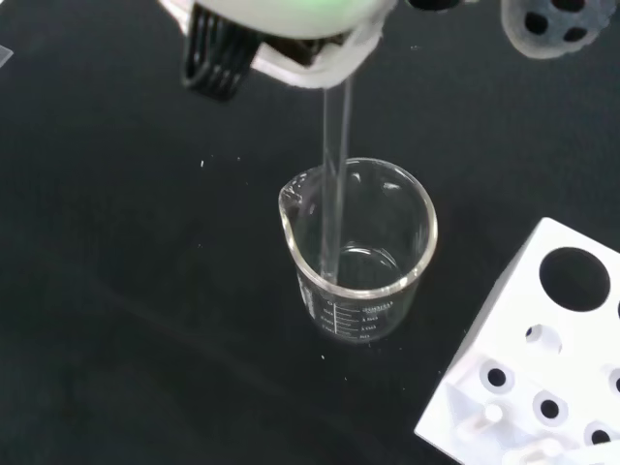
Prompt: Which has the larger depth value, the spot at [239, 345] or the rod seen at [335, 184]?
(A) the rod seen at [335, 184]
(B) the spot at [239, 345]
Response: B

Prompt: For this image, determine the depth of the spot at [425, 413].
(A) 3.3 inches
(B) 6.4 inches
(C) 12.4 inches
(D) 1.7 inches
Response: C

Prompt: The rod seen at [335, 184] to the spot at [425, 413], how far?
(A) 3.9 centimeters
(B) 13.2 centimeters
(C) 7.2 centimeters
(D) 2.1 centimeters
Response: B

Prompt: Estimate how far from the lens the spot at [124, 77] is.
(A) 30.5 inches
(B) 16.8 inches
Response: B

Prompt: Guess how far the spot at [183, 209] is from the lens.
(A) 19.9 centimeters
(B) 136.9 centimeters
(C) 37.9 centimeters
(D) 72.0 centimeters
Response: C

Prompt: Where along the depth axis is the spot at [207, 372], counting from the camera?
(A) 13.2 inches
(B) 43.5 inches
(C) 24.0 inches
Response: A

